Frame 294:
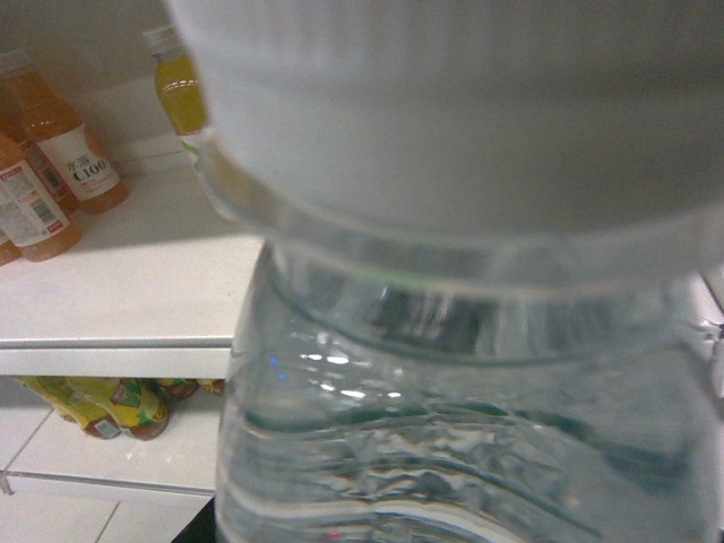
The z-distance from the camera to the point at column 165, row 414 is 67.5 centimeters.
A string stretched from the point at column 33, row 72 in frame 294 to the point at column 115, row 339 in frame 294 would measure 36.9 centimeters.
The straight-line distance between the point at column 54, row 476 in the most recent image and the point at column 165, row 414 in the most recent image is 19.0 centimeters.
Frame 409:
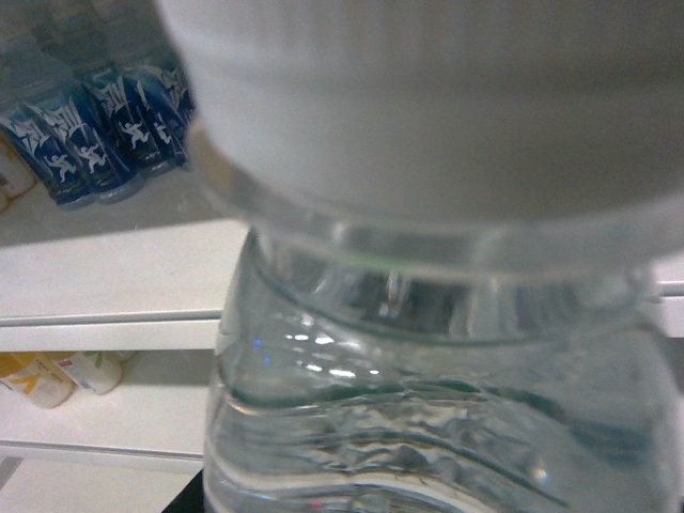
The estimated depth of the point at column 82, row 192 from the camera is 59.2 centimeters.
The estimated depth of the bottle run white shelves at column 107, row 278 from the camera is 44.0 centimeters.
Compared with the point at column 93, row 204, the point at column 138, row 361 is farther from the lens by 17.4 centimeters.
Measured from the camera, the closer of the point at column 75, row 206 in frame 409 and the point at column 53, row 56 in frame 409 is the point at column 53, row 56 in frame 409.
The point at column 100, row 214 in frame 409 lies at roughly 56.8 centimeters from the camera.
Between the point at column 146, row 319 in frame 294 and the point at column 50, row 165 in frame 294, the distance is 31.9 centimeters.
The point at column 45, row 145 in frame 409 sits 54.8 centimeters from the camera.
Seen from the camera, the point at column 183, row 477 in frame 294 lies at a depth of 60.7 centimeters.
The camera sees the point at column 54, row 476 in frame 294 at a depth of 67.2 centimeters.
